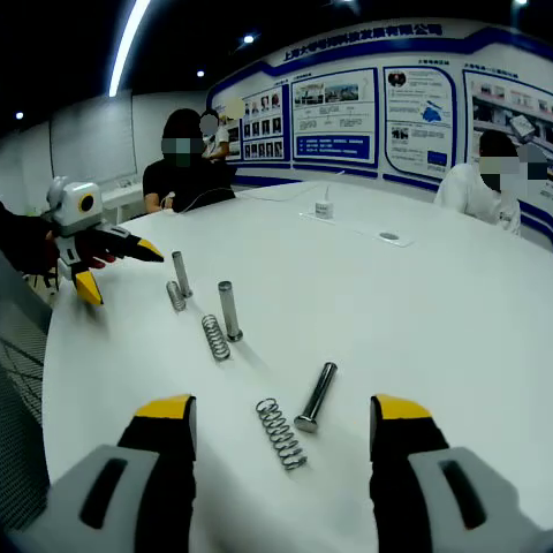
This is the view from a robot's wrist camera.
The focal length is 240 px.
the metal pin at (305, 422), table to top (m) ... 0.016
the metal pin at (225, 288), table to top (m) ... 0.057
